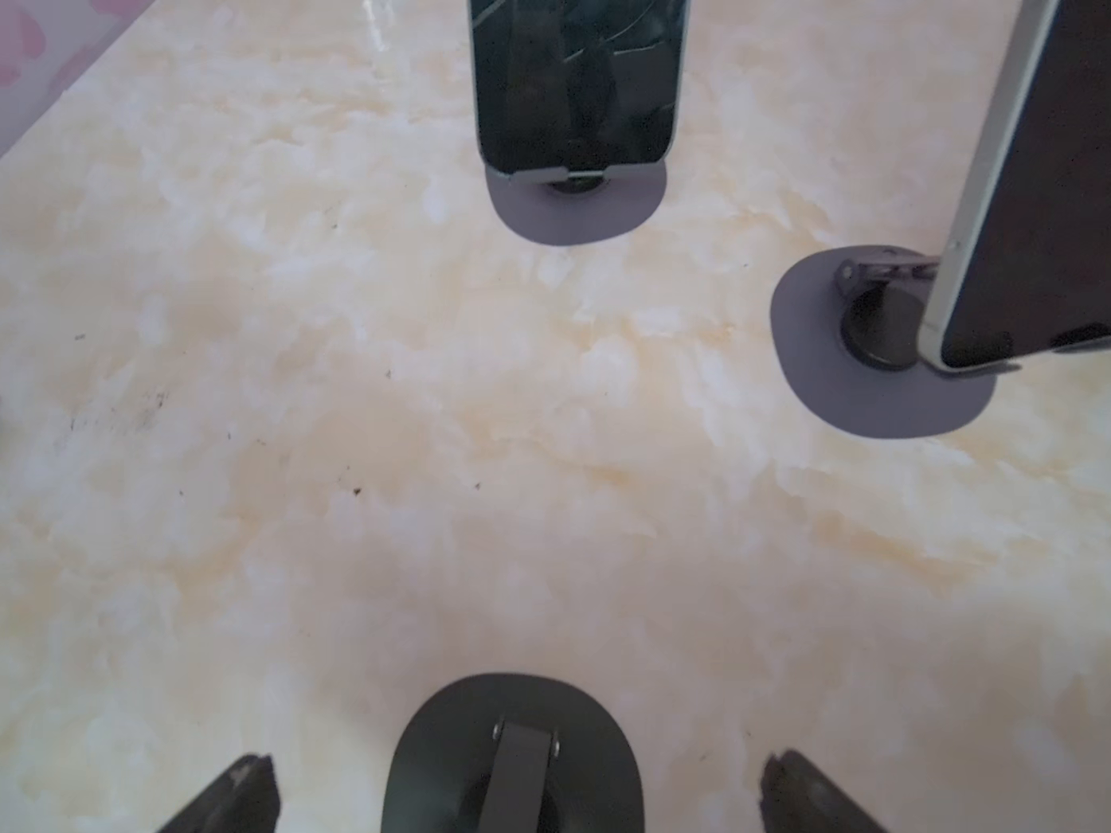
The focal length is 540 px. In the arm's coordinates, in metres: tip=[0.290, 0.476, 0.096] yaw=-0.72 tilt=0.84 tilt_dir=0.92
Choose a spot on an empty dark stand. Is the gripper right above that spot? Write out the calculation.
Empty dark stand: at (512, 814)
Spot straight below the gripper: (533, 753)
Error right in the picture ≈ -0.005 m
Error up in the picture ≈ -0.014 m
Picture right, in the arm's axes = (cos(yaw), sin(yaw)) = (cos(-0.72), sin(-0.72)) = (0.752, -0.659)
Picture up, in the arm's axes = (-sin(yaw), cos(yaw)) = (0.659, 0.752)
Move = error right × picture right + error up × picture up = -0.005 × (0.752, -0.659) + (-0.014) × (0.659, 0.752) = (-0.013, -0.007) m
Target = tip + move = (0.290, 0.476) + (-0.013, -0.007) = (0.277, 0.469) m
Distance to move = √((-0.013)² + (-0.007)²) = 0.015 m
Lined up (within 0.02 m)? 0.015 < 0.02, so yes
